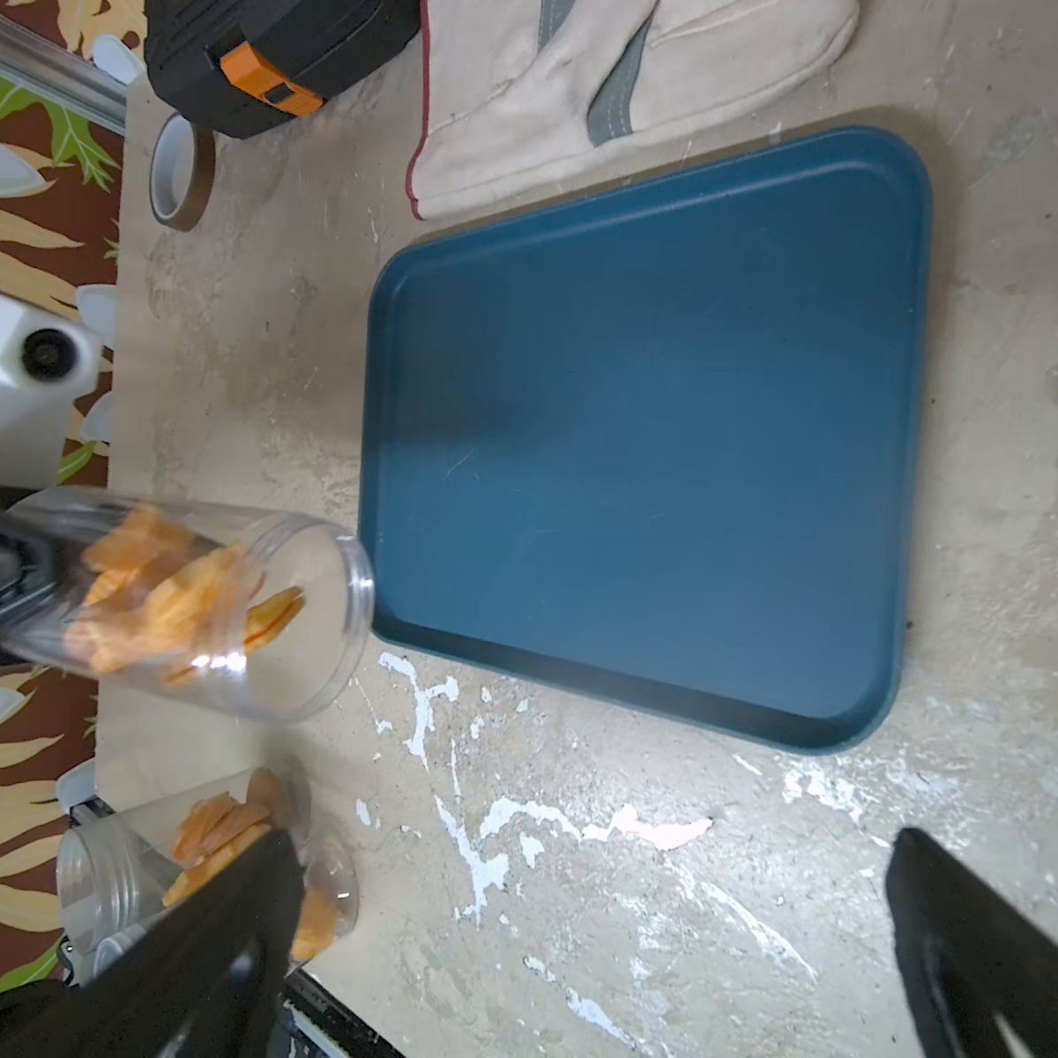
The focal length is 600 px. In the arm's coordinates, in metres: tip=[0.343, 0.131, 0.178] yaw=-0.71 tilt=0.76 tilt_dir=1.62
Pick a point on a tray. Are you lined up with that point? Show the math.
Tray: at (643, 376)
Going straight down, the gripper lands at: (822, 692)
Gap right in the image ≈ -0.076 m
Gap up in the image ≈ 0.126 m
Image right, in the arm's axes = (cos(yaw), sin(yaw)) = (cos(-0.71), sin(-0.71)) = (0.758, -0.652)
Image up, in the arm's axes = (-sin(yaw), cos(yaw)) = (0.652, 0.758)
Move = gap right × image right + gap up × image up = -0.076 × (0.758, -0.652) + 0.126 × (0.652, 0.758) = (0.025, 0.145) m
Goal = tip + move = (0.343, 0.131) + (0.025, 0.145) = (0.368, 0.276) m
Distance to move = √(0.025² + 0.145²) = 0.147 m
Lined up (within 0.02 m)? 0.147 ≥ 0.02, so no
